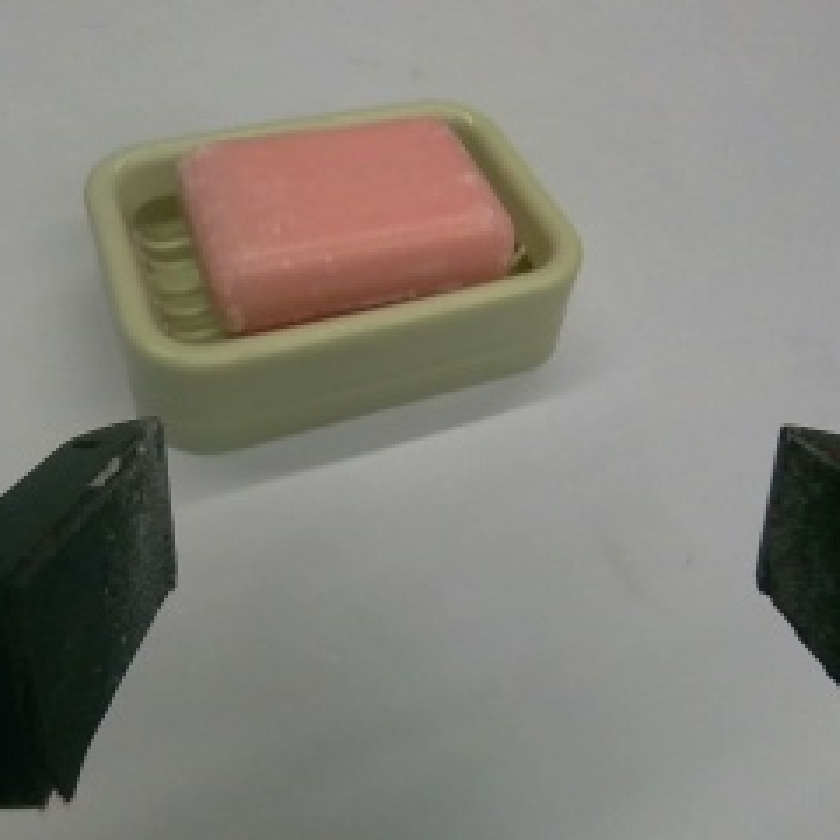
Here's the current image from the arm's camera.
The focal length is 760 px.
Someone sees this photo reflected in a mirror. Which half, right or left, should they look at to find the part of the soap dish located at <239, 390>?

right

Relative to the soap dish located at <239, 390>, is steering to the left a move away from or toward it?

toward

